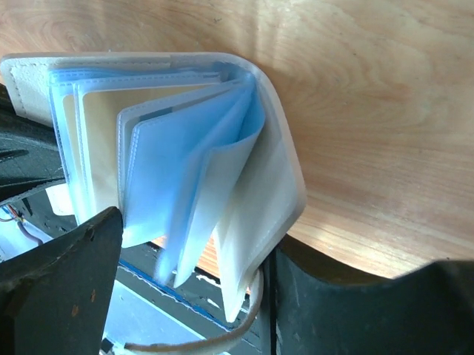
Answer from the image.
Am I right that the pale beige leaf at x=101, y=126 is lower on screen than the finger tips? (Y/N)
N
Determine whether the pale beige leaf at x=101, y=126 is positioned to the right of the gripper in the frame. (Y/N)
N
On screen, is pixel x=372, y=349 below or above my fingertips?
below
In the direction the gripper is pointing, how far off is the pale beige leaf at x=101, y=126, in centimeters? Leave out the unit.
0.7
